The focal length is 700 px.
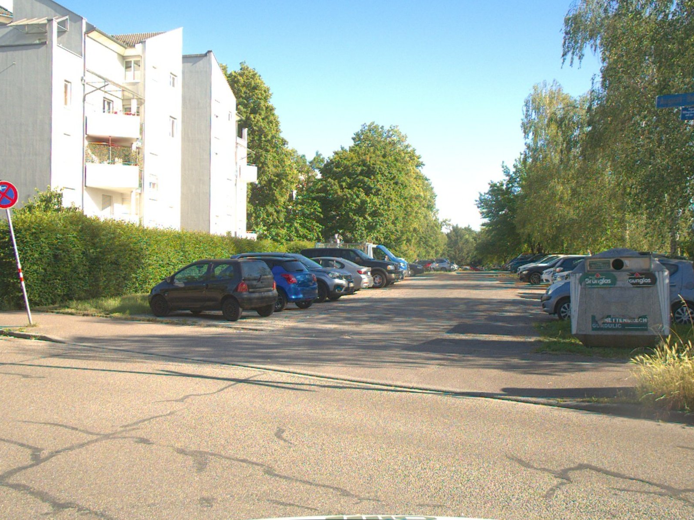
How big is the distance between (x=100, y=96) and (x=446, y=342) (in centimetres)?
3323

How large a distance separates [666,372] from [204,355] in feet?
24.6

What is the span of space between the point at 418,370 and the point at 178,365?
12.2 feet

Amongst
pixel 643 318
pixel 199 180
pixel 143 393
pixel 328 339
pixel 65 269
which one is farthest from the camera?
pixel 199 180

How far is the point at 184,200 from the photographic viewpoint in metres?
52.6

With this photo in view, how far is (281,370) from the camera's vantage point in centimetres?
1068

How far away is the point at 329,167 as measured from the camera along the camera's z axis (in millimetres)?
79142

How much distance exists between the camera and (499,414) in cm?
759

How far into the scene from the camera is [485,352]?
38.7 feet

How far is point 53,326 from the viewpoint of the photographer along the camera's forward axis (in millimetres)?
15887

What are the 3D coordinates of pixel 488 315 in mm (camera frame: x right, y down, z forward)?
(3504, 1307, 17411)

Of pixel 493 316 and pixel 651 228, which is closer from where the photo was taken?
pixel 493 316

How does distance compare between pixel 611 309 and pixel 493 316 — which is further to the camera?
pixel 493 316

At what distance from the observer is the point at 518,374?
9.81m

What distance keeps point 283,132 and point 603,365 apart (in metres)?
66.1

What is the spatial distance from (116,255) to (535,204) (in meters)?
34.2

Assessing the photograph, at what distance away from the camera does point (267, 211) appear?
71972 millimetres

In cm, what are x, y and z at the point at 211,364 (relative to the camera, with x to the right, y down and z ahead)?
(-216, 159, 1113)

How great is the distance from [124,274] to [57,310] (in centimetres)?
539

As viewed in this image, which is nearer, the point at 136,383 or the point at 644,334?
the point at 136,383

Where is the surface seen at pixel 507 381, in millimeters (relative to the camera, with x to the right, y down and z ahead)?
(2186, 1583, 9583)

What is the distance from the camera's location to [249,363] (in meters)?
11.2

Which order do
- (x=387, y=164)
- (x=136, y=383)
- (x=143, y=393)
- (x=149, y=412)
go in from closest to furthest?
1. (x=149, y=412)
2. (x=143, y=393)
3. (x=136, y=383)
4. (x=387, y=164)
